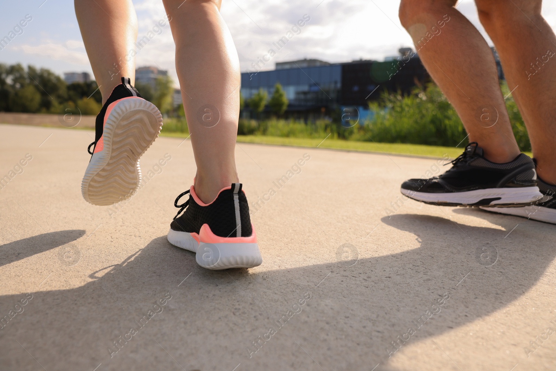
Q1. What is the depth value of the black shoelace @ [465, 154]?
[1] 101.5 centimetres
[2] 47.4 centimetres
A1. [1] 101.5 centimetres

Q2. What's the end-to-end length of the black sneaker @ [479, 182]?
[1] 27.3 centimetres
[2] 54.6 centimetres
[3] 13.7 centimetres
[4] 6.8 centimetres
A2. [1] 27.3 centimetres

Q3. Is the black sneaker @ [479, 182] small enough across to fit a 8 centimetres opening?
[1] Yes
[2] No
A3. [2] No

